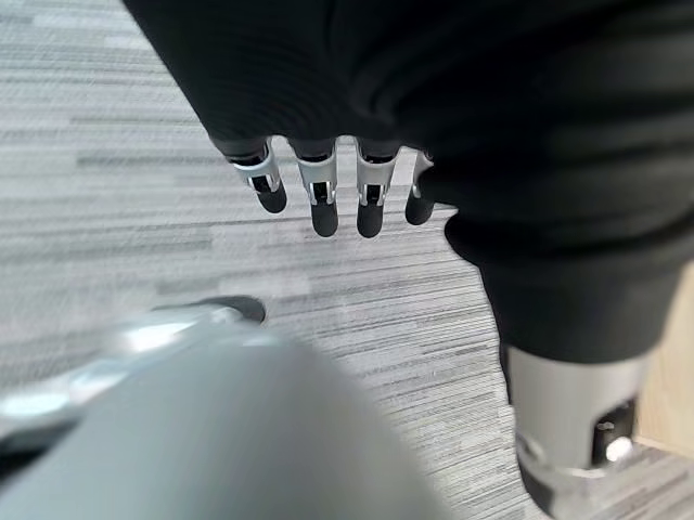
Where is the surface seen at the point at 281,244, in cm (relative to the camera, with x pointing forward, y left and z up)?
(54.8, 11.8, 5.9)

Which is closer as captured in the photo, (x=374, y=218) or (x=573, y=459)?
(x=573, y=459)

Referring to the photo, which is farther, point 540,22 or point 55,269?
point 55,269

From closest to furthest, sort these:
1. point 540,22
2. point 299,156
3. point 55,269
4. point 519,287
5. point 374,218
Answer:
point 540,22, point 519,287, point 299,156, point 374,218, point 55,269

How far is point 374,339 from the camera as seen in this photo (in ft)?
1.85

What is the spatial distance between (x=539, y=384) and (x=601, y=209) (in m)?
0.04

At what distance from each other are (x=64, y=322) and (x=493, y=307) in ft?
1.90

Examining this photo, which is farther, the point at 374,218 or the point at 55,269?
the point at 55,269

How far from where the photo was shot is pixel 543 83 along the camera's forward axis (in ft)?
0.16

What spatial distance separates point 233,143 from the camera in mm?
97

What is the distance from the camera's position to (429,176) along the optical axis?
75 mm

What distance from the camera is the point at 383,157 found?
0.13m

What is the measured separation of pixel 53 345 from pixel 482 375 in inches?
26.80

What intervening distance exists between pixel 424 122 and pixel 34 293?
0.60m

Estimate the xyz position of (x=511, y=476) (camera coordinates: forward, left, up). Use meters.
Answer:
(0.669, -0.309, -0.384)

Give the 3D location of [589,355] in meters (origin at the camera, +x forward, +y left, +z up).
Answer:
(0.069, -0.048, -0.015)

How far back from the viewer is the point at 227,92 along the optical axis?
0.07 meters

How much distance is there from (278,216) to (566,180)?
0.53m

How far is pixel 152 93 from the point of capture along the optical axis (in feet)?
1.70

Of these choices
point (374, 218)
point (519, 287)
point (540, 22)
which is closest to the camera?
point (540, 22)

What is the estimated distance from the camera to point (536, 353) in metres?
0.08

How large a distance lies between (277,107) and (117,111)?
58.2 centimetres

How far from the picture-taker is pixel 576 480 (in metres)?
0.08
